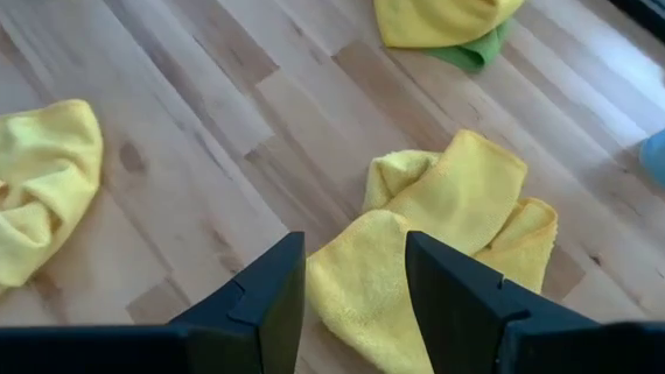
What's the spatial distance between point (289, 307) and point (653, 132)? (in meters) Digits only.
0.422
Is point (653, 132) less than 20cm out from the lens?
no
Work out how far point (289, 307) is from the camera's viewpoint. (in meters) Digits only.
0.077
